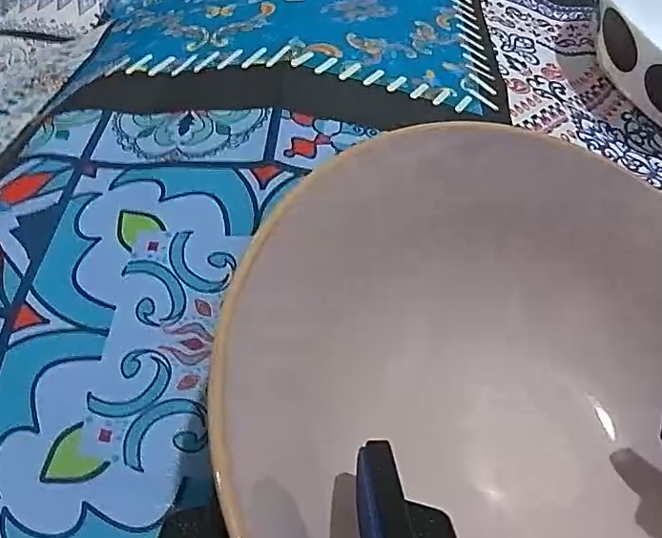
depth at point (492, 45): 269 millimetres.
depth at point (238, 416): 93 millimetres.
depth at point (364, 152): 123 millimetres.
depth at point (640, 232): 148 millimetres.
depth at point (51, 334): 143 millimetres.
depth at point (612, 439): 145 millimetres.
